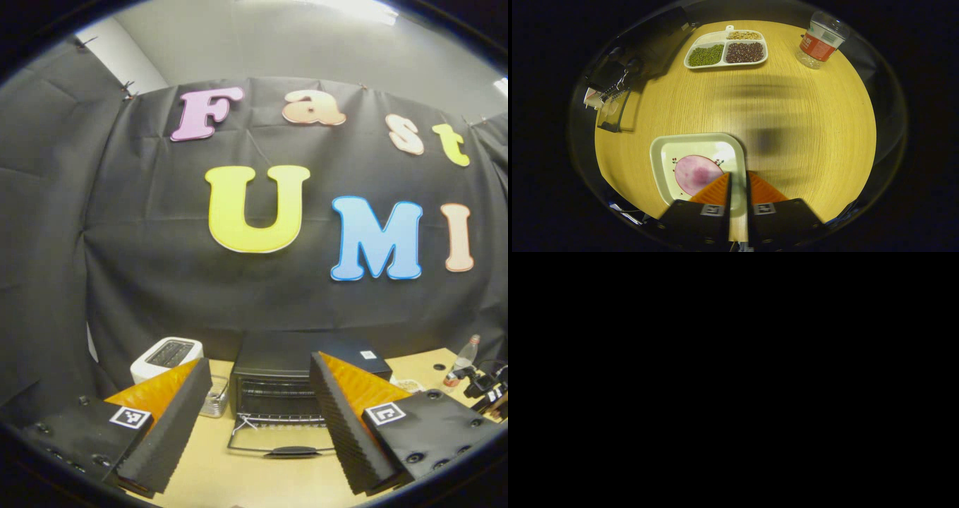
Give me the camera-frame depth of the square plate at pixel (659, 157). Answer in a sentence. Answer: I'd say 15.7 cm.
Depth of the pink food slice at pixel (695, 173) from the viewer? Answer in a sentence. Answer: I'd estimate 14.8 cm.
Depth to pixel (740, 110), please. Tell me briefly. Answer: Roughly 15.7 cm from the viewpoint.
